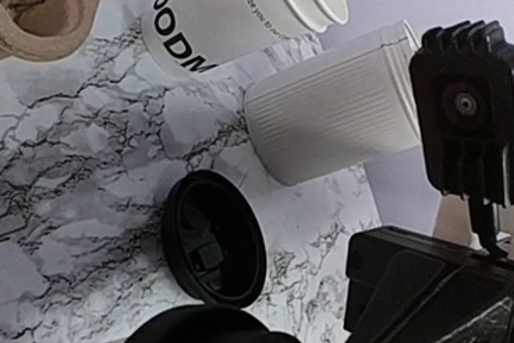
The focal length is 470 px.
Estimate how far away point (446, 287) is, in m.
0.135
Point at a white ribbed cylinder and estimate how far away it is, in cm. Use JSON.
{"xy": [336, 112], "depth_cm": 36.3}
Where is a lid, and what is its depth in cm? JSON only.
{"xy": [212, 239], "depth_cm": 31.2}
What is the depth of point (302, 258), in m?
0.426
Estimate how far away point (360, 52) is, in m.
0.350
